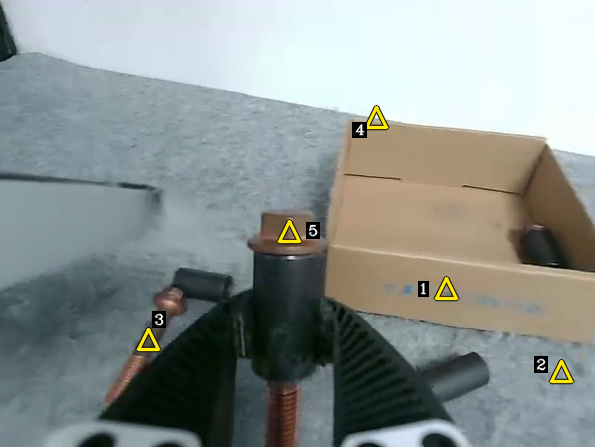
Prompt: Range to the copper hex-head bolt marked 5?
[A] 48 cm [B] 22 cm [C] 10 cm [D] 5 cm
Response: C

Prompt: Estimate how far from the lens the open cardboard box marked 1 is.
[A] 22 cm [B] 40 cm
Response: A

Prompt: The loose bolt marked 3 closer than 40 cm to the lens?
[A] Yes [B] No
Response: A

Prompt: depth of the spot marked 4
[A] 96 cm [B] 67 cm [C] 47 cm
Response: C

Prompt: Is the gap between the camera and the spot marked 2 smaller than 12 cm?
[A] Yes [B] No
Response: B

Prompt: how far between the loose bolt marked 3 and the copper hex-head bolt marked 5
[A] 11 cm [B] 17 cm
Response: B

